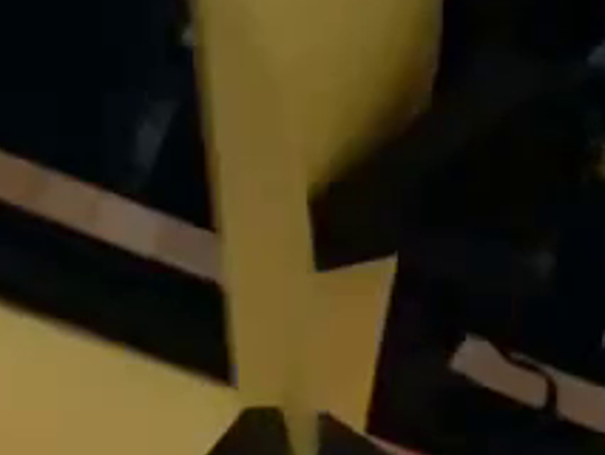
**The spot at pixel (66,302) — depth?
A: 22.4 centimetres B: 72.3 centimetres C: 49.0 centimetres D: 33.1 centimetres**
C

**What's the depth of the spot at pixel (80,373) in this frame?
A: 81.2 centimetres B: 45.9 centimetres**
B

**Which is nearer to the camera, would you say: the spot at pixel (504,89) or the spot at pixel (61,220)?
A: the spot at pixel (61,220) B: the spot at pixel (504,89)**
B

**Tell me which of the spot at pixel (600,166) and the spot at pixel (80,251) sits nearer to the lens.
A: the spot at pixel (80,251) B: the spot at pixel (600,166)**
B

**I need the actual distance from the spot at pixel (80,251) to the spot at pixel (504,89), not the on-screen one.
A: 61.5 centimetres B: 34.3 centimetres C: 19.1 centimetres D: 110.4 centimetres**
B

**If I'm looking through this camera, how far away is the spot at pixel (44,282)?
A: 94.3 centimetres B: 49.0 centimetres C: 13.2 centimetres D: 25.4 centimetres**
B

